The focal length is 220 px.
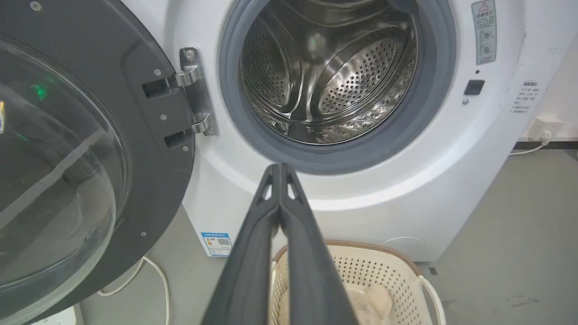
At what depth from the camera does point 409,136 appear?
1.189 ft

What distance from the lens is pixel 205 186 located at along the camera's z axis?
0.440 meters

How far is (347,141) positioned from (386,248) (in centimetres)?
24.5

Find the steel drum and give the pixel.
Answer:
(329,67)

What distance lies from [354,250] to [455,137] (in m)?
0.305

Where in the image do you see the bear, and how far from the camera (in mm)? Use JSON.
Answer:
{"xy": [373, 300], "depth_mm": 463}

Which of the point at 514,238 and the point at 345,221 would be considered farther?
the point at 514,238

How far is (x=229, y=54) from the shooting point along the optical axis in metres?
0.308

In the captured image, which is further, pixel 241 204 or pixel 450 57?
pixel 241 204

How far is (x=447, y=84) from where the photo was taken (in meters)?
0.309

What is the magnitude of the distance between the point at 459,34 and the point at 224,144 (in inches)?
15.31

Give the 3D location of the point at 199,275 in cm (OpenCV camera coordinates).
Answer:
(-23.7, 32.4, 59.7)

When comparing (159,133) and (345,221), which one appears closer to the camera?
(159,133)

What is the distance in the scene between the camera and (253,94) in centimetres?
43.6

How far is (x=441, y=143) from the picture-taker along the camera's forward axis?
36.7 centimetres

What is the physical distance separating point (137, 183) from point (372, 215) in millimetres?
427

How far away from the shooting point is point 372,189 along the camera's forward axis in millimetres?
437

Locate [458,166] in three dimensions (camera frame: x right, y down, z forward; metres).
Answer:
(0.297, 0.015, 0.368)

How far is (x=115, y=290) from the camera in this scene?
573 millimetres
